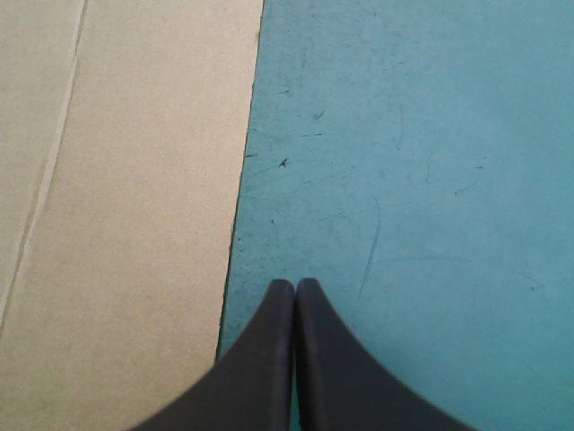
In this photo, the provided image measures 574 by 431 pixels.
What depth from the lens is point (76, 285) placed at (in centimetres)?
21.6

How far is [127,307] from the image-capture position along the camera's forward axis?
213 millimetres

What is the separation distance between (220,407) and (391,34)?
0.233 metres

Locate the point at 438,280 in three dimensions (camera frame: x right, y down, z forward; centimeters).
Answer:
(7.3, 4.1, 21.4)

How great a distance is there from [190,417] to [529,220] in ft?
0.685

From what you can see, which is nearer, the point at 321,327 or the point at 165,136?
the point at 321,327

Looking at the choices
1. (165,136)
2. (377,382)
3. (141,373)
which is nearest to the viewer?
(377,382)

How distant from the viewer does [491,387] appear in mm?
201

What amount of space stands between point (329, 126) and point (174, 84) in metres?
0.088

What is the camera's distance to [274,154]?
233 mm

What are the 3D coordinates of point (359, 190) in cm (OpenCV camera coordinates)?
(3.8, -0.2, 22.7)

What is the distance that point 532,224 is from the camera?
0.724 feet

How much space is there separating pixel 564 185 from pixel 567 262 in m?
0.039

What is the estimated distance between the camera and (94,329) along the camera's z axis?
211 mm

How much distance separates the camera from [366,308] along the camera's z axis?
211mm

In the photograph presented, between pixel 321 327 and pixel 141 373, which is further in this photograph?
pixel 141 373

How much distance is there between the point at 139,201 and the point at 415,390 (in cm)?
15.9

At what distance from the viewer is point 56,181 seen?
230 millimetres

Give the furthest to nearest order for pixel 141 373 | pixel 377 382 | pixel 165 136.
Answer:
1. pixel 165 136
2. pixel 141 373
3. pixel 377 382

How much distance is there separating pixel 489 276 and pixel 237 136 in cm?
14.4

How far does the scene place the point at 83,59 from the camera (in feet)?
0.816

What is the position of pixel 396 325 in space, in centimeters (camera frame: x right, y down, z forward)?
(5.2, 6.1, 20.8)

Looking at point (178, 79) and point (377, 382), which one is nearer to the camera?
point (377, 382)
